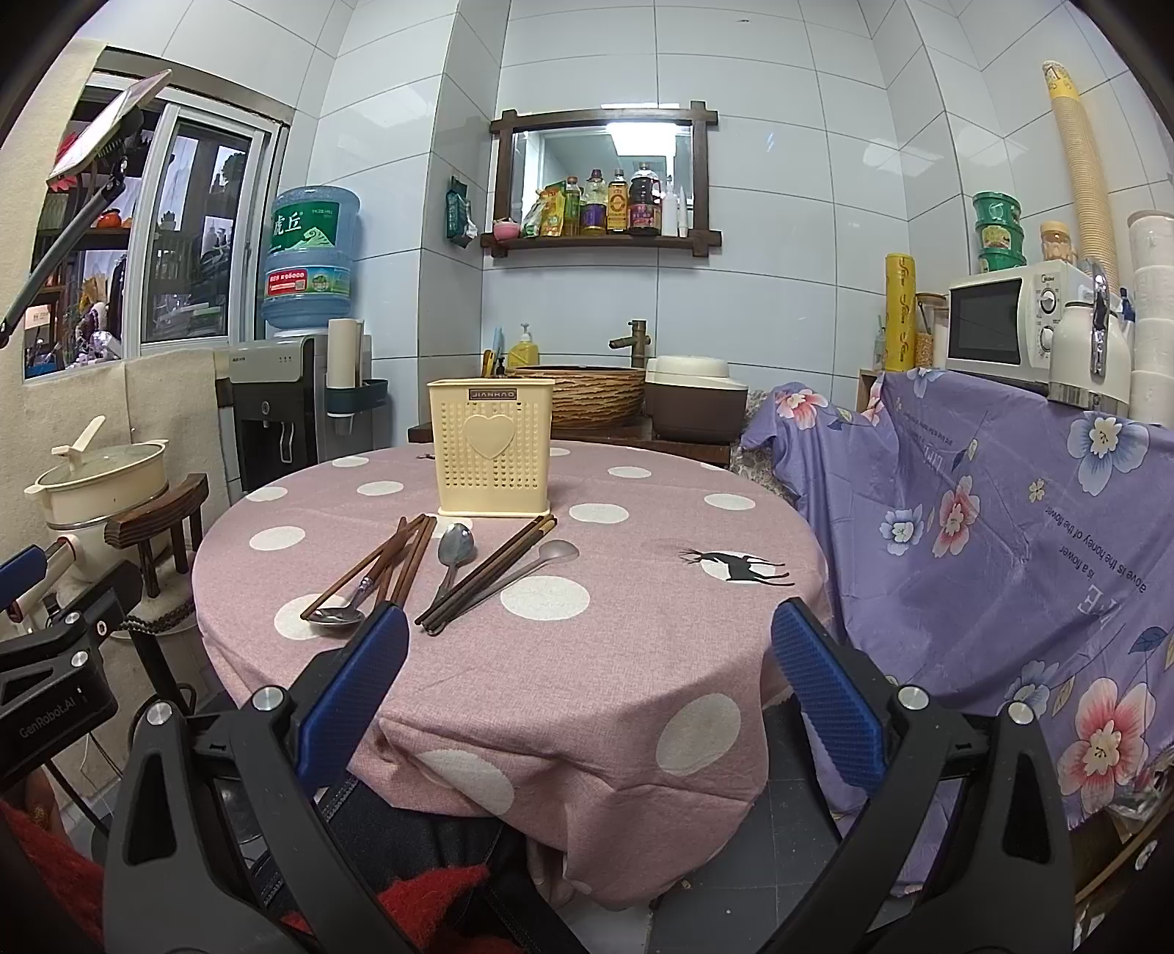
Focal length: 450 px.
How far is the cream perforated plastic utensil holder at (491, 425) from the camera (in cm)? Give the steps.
True size ≈ 13.0 cm
Edges: (434, 446), (548, 448)
Apparent size = √((548 − 434)² + (448 − 446)²) = 114 px
Depth = focal length × true size / apparent size = 450 × 13.0 / 114 = 51.3 cm
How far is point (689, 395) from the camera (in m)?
0.916
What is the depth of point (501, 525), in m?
0.494
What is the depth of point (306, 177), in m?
1.019
